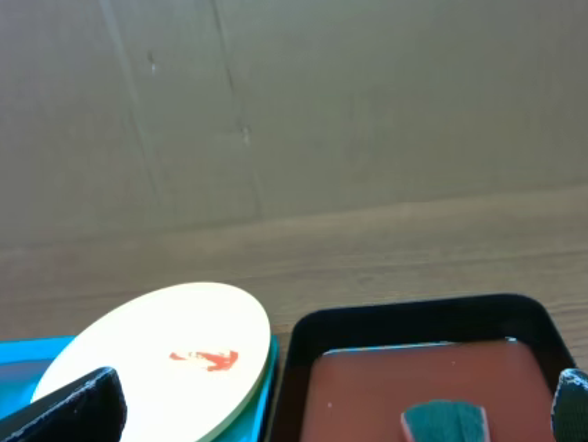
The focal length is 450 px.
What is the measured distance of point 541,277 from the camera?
40.5 cm

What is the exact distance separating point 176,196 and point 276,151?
0.16 metres

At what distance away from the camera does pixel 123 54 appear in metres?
0.60

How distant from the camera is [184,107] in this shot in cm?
61.4

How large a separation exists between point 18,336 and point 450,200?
536 mm

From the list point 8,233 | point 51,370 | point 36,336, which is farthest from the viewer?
point 8,233

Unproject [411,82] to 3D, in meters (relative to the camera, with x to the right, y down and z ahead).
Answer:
(0.148, -0.173, 0.552)

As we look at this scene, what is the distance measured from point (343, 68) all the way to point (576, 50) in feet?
0.91

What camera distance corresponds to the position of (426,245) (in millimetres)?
502

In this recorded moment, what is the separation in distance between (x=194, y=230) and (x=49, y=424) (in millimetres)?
607

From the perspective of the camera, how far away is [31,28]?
60.7 cm

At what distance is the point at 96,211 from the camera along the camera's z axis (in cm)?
70.2

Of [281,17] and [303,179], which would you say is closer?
[281,17]

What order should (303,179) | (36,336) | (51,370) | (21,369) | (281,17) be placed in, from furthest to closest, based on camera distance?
(303,179) > (281,17) > (36,336) > (21,369) > (51,370)

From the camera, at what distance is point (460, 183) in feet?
1.94

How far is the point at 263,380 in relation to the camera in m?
0.34

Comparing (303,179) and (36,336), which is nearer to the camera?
(36,336)

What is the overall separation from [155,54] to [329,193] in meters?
0.29

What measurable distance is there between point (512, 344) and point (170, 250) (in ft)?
1.48

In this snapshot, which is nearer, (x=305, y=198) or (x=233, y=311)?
(x=233, y=311)

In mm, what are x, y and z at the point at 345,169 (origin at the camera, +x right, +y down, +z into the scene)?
(71, -70, 611)

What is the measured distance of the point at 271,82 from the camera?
22.93 inches

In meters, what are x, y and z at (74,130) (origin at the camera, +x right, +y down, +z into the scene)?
(-0.304, -0.125, 0.655)
